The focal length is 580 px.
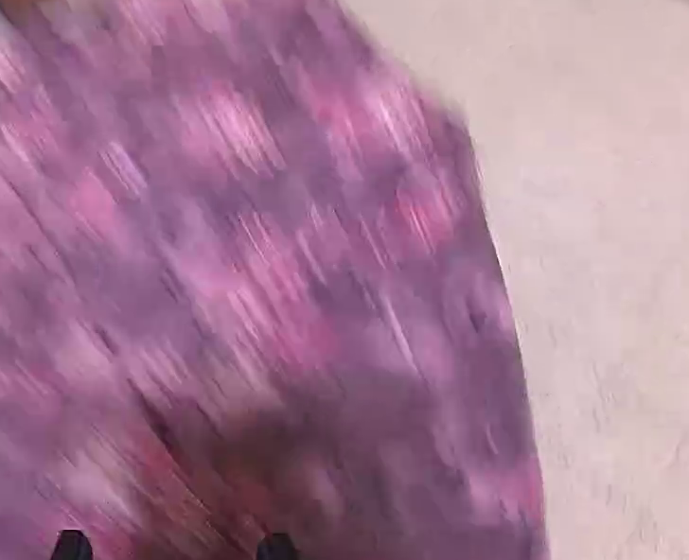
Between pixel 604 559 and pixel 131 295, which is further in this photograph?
pixel 131 295

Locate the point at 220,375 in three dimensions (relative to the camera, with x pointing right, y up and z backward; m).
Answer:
(-0.041, -0.031, -0.186)

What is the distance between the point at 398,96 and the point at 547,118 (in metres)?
0.068

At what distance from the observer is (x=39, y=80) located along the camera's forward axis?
1.065ft

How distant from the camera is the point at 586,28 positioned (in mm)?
275

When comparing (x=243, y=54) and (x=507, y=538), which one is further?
(x=243, y=54)

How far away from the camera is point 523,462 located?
0.522 feet

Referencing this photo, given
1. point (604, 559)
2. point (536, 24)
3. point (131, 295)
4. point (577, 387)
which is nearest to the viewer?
point (604, 559)

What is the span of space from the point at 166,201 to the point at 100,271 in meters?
0.041

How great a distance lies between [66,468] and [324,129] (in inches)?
6.79

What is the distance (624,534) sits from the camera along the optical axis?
0.142 metres

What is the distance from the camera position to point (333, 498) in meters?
0.159

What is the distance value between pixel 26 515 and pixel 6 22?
0.514 m

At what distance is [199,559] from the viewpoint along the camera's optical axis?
0.501 ft

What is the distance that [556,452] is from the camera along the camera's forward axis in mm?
159

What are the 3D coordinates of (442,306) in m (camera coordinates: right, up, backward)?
(0.033, -0.008, -0.191)

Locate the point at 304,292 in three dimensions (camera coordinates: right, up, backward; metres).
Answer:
(-0.014, -0.004, -0.198)

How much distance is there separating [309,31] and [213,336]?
0.190 metres

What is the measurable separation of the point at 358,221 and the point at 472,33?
14.6 centimetres

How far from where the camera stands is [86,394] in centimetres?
18.9

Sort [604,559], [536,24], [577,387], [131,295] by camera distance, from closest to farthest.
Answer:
[604,559] < [577,387] < [131,295] < [536,24]

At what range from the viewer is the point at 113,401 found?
0.186 meters
